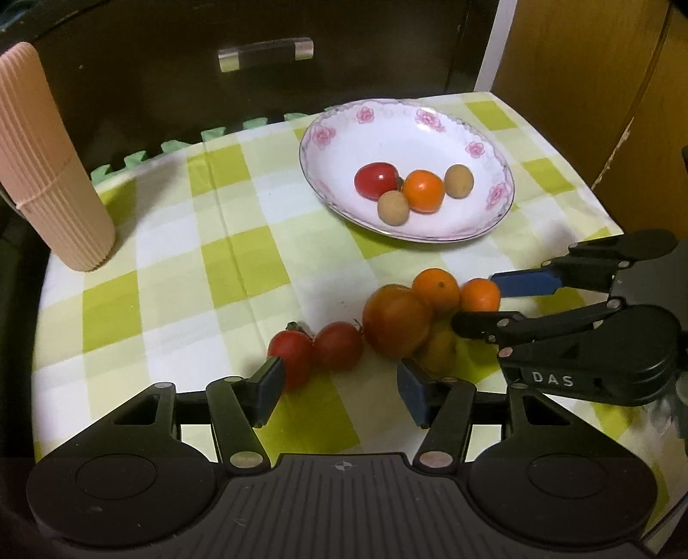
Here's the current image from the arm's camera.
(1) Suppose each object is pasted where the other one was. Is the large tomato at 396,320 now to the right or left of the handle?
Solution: left
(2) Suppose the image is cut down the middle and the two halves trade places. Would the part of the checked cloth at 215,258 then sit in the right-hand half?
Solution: yes
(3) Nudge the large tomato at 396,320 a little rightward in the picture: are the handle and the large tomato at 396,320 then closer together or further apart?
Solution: further apart
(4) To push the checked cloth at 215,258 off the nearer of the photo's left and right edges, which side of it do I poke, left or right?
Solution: right
